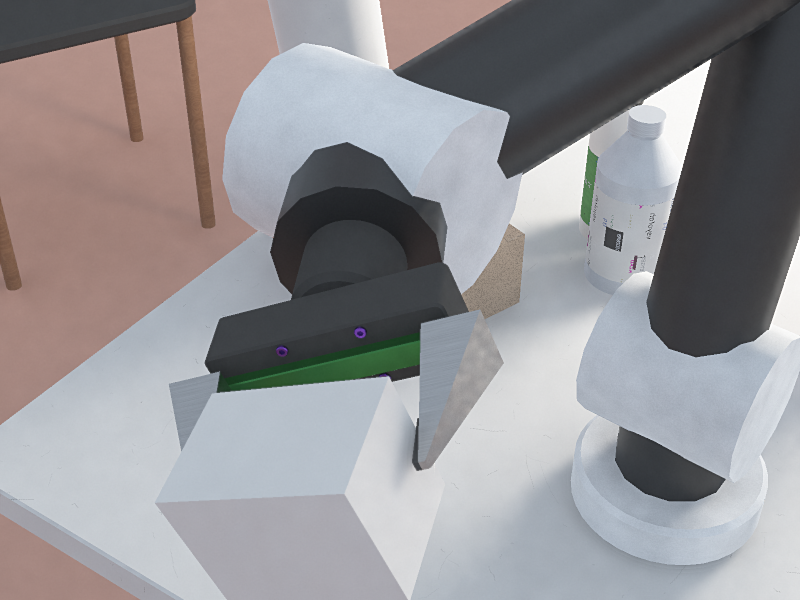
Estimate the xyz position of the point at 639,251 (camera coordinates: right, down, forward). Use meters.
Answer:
(0.201, -0.041, 0.974)

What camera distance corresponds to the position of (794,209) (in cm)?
66.2

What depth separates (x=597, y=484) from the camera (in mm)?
786

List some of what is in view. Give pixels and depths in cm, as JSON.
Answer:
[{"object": "block", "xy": [305, 493], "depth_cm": 36.9}]

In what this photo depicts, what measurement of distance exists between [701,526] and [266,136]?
403mm

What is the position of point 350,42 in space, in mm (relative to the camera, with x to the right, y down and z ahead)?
(-37, -191, 860)

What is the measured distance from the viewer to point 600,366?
73.6cm

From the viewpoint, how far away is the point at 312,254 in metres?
0.492

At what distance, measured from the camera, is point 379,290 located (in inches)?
18.18

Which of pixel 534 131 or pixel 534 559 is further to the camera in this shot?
pixel 534 559

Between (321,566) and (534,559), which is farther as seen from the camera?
(534,559)

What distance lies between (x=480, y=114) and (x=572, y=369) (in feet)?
1.452

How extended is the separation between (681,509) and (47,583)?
1.077m

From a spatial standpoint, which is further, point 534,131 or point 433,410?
point 534,131

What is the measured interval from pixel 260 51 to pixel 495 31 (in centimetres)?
236.5

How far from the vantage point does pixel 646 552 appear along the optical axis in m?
0.771

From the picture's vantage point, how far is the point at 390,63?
2792 millimetres

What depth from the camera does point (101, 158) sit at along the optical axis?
2446 mm
